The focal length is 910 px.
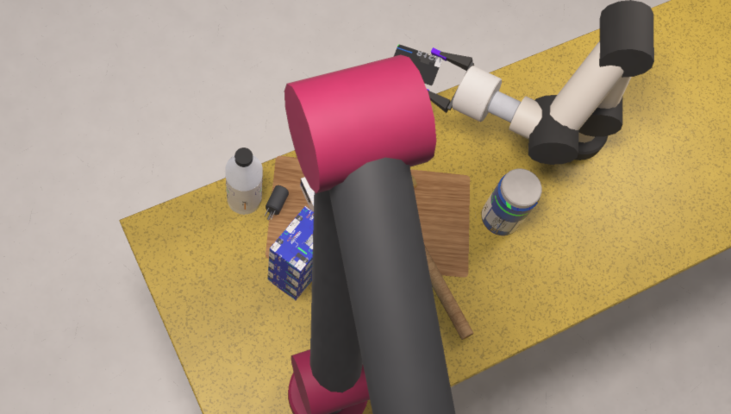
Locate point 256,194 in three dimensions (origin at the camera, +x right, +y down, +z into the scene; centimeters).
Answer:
(-19.2, -2.2, 160.6)

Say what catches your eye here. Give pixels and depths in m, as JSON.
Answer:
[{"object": "bottle", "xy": [244, 182], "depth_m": 1.543}, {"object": "box", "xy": [293, 256], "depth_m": 1.468}]

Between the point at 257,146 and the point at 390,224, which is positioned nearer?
the point at 390,224

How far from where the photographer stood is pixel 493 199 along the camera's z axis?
1.632 meters

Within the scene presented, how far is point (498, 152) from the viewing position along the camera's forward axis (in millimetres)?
1779

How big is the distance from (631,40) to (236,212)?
0.745 meters

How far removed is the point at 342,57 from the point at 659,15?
0.921 meters

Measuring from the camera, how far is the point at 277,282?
1.600 metres

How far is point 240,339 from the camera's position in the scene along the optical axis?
1584mm

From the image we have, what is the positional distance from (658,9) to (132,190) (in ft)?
4.383

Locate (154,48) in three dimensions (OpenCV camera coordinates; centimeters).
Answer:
(-57.6, -43.2, 249.6)

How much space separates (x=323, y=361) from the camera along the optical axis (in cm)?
127.7

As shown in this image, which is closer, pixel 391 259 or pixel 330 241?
pixel 391 259

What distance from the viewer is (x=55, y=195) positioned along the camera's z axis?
2309 millimetres

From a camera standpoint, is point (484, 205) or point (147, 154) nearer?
point (484, 205)

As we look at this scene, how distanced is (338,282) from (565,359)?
139.9cm

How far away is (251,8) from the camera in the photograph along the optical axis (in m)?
2.579

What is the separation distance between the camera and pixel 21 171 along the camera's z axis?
232.2cm
